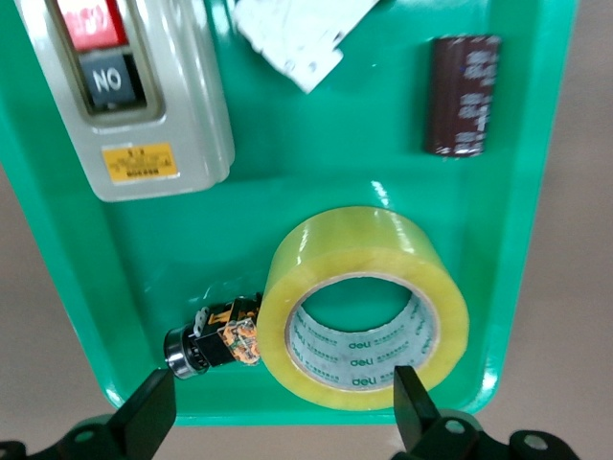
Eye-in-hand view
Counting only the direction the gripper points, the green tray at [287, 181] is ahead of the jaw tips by 2.1 inches.
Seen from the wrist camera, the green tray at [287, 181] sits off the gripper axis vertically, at 3.4 inches up.
